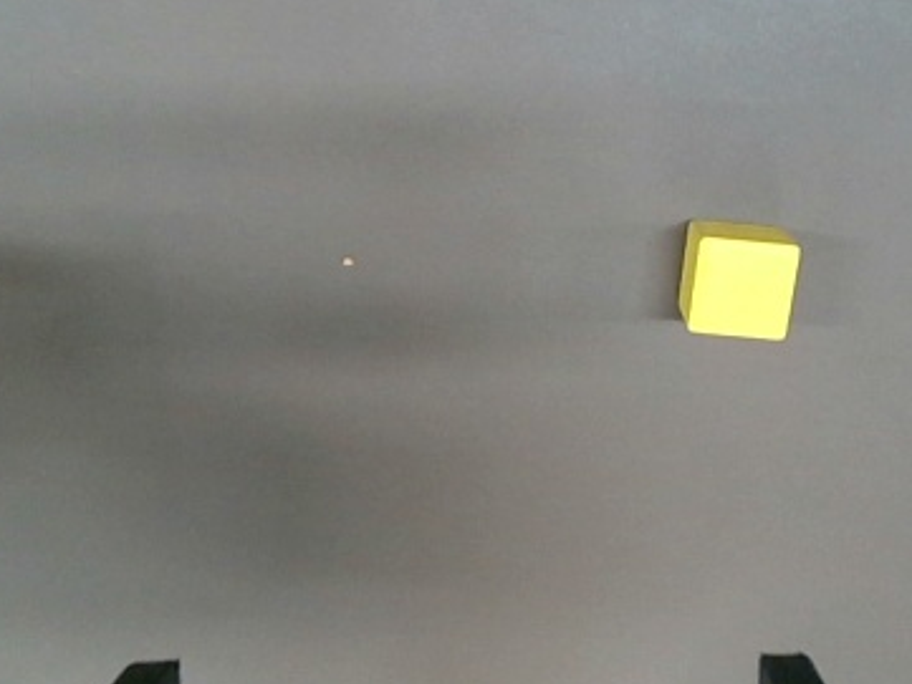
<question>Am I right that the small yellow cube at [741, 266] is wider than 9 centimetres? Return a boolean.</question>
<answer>False</answer>
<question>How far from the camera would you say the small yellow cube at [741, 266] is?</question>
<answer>47.8 centimetres</answer>
